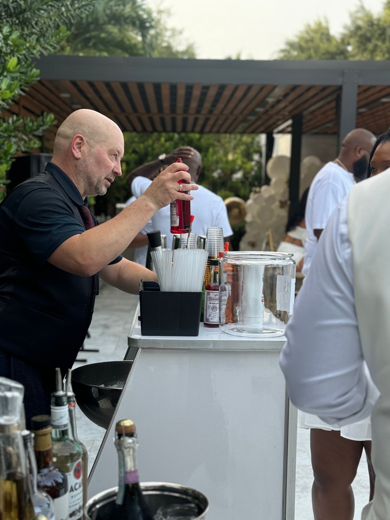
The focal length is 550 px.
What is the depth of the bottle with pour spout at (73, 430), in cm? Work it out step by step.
Edge pixels: (67, 372), (86, 497)
Actual size ≈ 25.6 cm
Apparent size = √((86 − 67)² + (497 − 372)²) = 126 px
Distance = focal length × actual size / apparent size = 550 × 25.6 / 126 = 111.7 cm
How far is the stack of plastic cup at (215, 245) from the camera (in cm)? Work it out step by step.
Edge pixels: (214, 227), (214, 259)
Actual size ≈ 12.2 cm
Apparent size = 259 − 227 = 32 px
Distance = focal length × actual size / apparent size = 550 × 12.2 / 32 = 209.7 cm
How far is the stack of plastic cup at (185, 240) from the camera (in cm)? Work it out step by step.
Edge pixels: (179, 240), (196, 240)
Actual size ≈ 6.4 cm
Apparent size = 196 − 179 = 17 px
Distance = focal length × actual size / apparent size = 550 × 6.4 / 17 = 207.1 cm
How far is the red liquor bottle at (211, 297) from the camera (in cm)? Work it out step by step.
Edge pixels: (211, 260), (211, 327)
Actual size ≈ 23.4 cm
Apparent size = 327 − 260 = 67 px
Distance = focal length × actual size / apparent size = 550 × 23.4 / 67 = 192.1 cm
